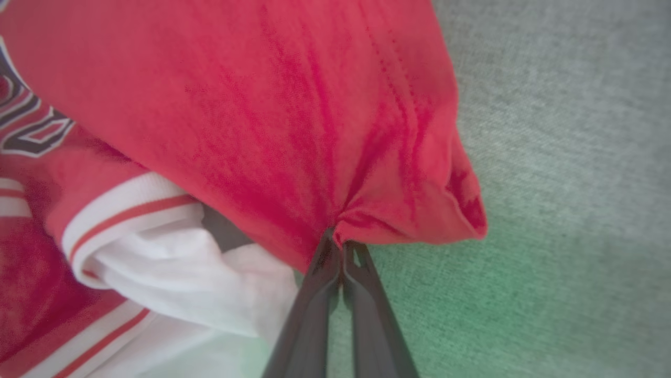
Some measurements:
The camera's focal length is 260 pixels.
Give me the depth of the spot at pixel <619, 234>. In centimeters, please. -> 7.0
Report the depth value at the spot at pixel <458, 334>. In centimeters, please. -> 8.7
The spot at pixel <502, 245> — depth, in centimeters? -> 7.9
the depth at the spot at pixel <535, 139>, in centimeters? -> 7.2
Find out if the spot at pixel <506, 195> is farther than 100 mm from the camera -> no
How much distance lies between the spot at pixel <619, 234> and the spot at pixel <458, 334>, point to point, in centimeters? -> 5.6
